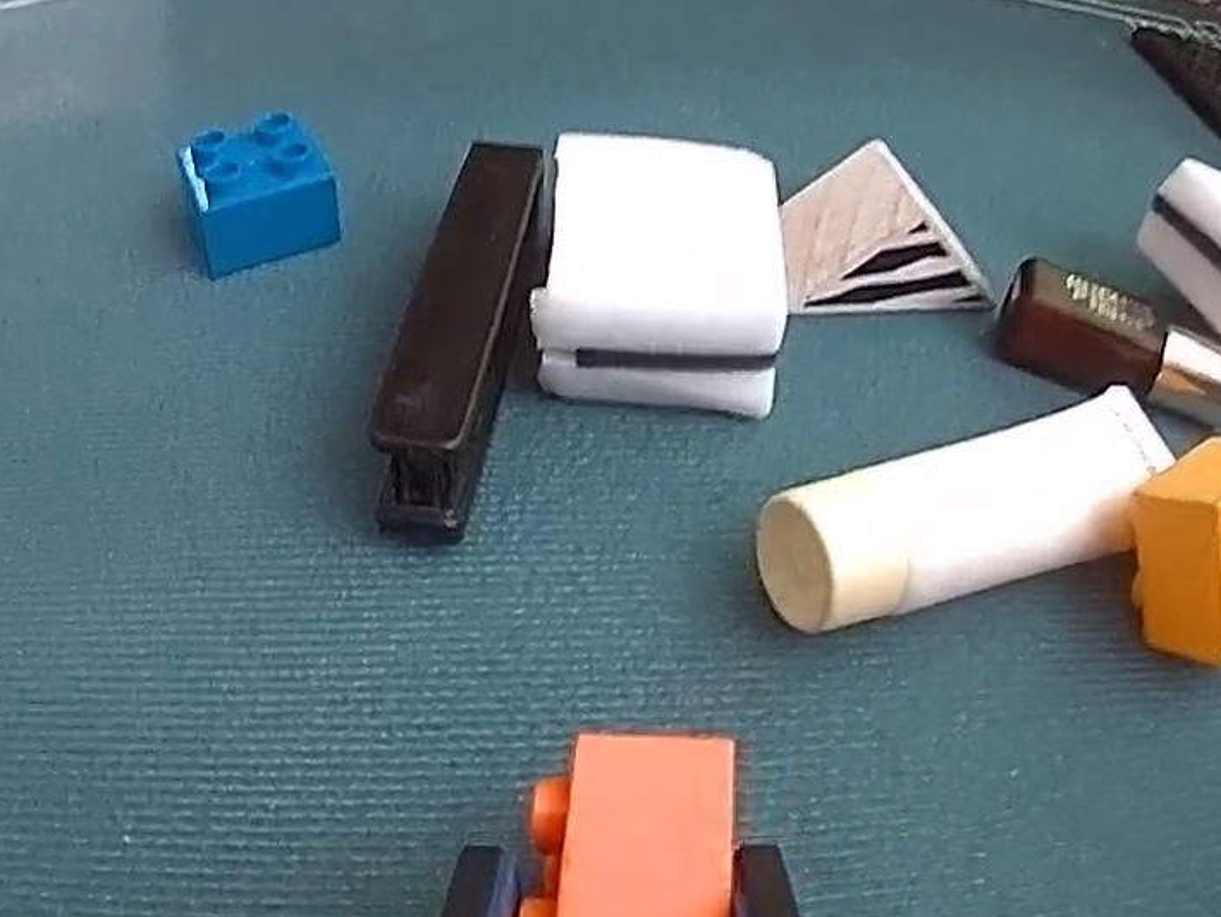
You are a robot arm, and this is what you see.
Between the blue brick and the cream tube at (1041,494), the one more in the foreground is the cream tube.
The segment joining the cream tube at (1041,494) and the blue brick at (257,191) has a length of 0.17 m.
